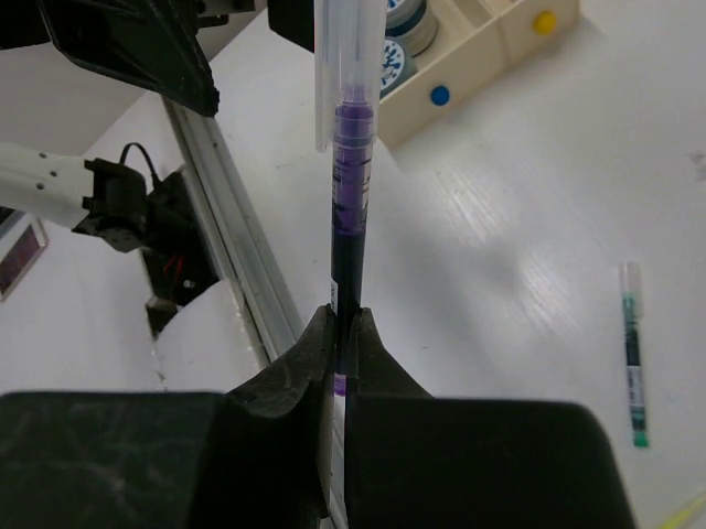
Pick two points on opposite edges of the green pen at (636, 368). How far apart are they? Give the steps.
Real size ≈ 14.1 cm
Edges: (629, 262), (642, 447)
Size in the image = √((642 - 629)² + (447 - 262)²) = 185 px
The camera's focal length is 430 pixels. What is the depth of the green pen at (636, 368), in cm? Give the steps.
Depth = focal length · real size / size in the image = 430 · 14.1 / 185 = 32.8 cm
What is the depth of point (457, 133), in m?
0.45
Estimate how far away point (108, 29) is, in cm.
16.0
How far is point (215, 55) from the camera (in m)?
0.68
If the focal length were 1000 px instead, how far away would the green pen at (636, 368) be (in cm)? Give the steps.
Depth = focal length · real size / size in the image = 1000 · 14.1 / 185 = 76.2 cm
